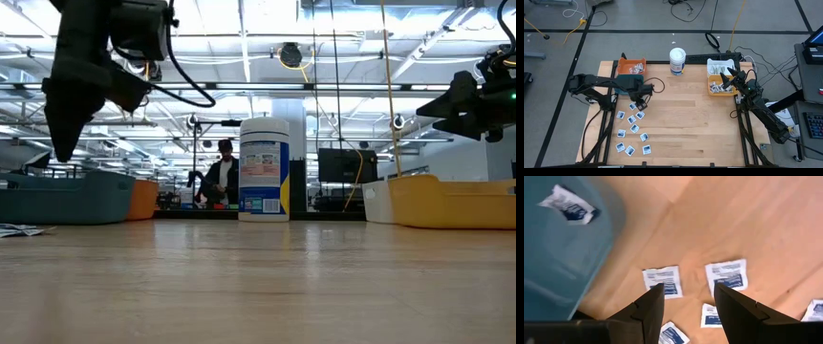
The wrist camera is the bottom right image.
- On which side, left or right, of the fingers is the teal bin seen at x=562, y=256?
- left
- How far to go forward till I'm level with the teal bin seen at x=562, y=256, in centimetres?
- 8 cm
